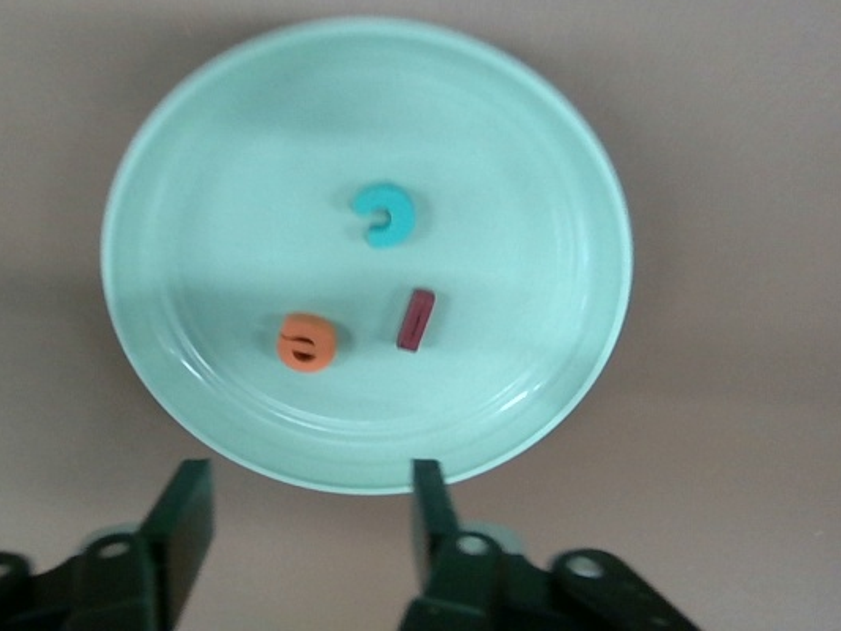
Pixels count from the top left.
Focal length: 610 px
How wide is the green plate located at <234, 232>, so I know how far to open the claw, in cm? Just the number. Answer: 19.5
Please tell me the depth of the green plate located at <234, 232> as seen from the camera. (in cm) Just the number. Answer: 24.5
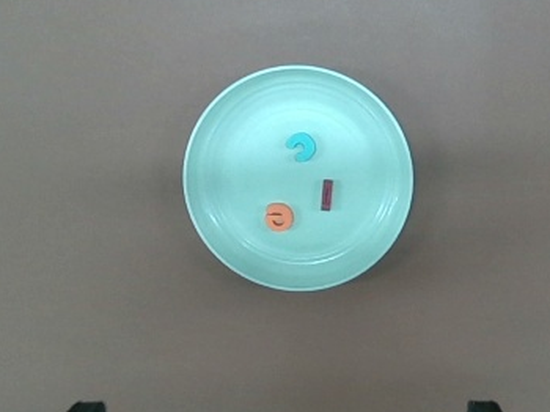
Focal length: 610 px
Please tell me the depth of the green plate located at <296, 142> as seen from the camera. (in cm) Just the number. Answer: 53.5
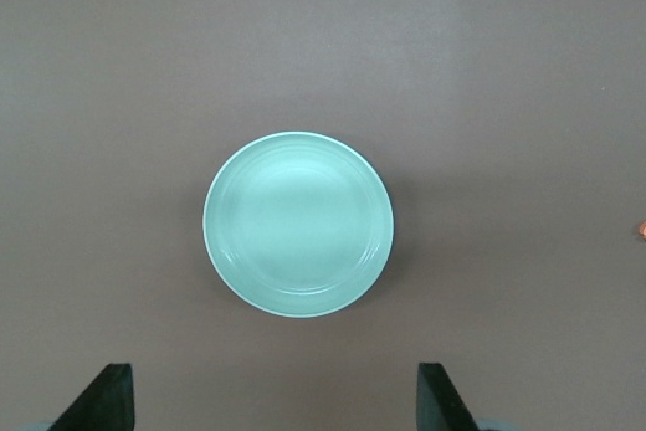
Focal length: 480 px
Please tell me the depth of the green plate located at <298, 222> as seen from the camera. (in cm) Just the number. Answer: 51.8
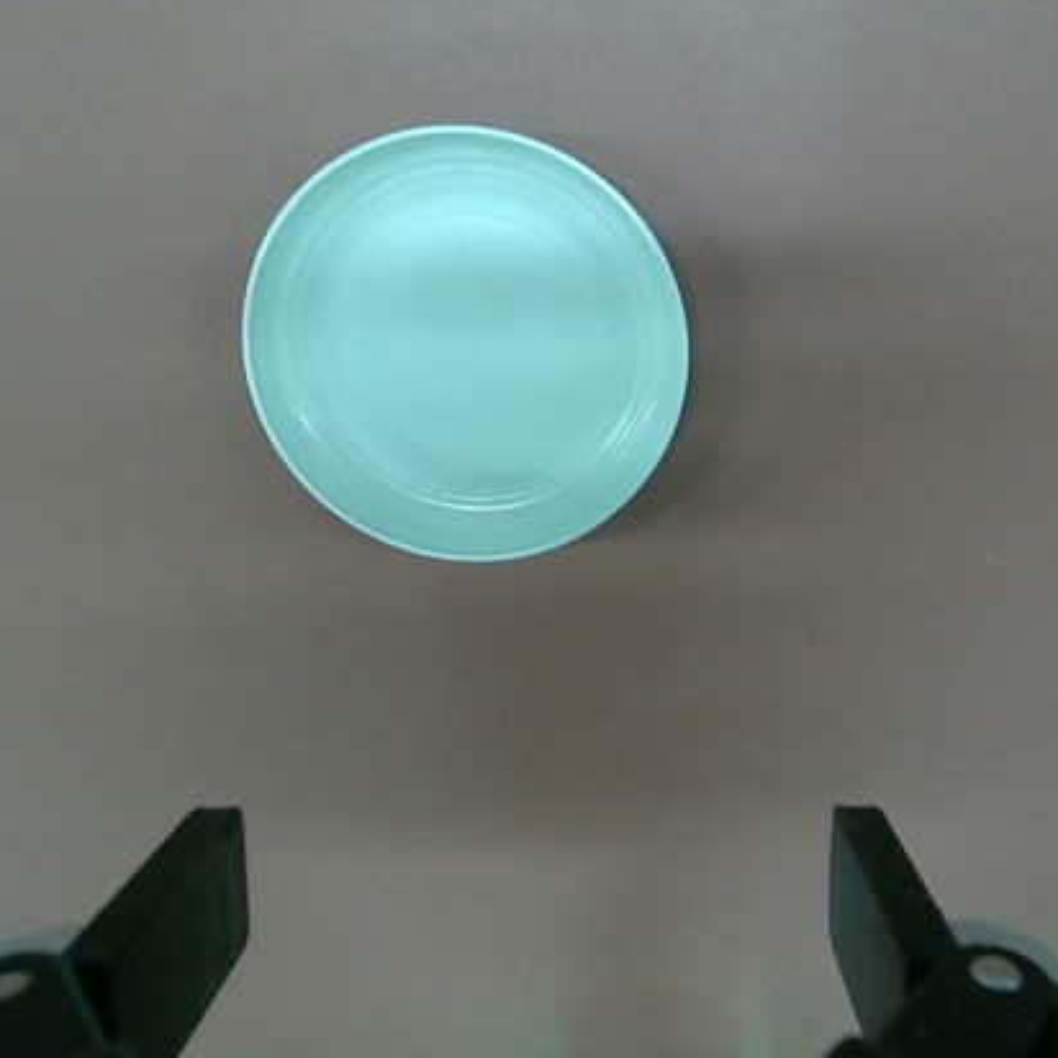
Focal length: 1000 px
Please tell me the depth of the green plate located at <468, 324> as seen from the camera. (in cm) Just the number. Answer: 45.7
